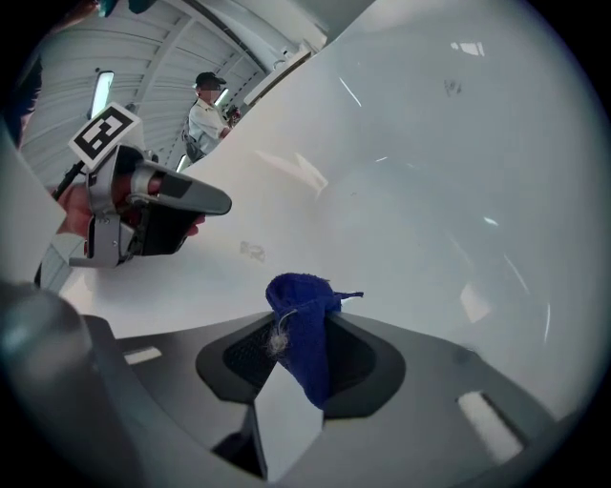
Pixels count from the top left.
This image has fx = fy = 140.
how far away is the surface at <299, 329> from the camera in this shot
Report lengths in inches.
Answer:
3.5 inches
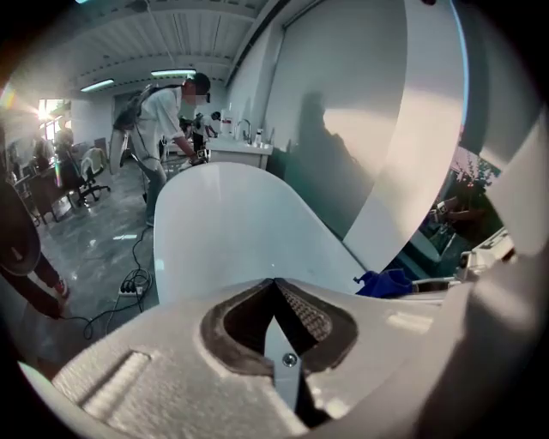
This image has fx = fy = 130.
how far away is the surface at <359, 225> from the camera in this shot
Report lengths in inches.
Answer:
18.4 inches
